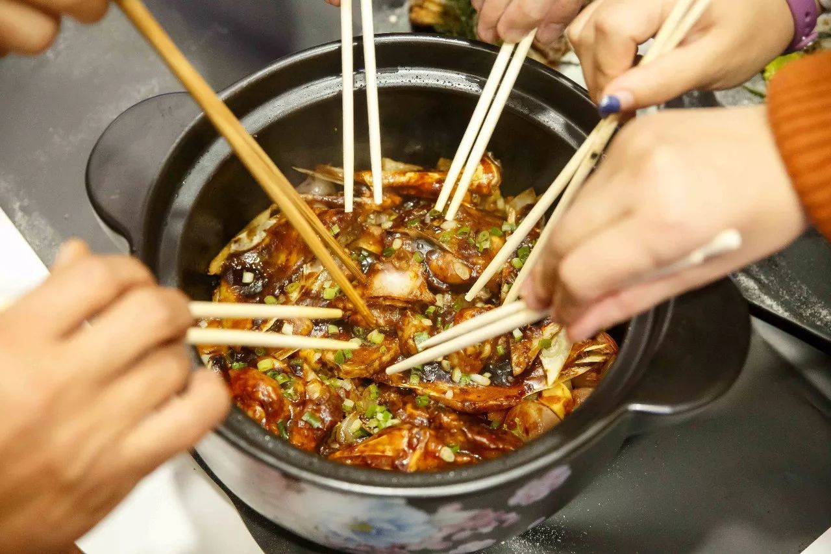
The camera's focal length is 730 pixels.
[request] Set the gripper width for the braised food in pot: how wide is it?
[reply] 202 millimeters
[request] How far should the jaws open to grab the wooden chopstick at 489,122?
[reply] 6 millimeters
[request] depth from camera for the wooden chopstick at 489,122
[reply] 365 millimeters
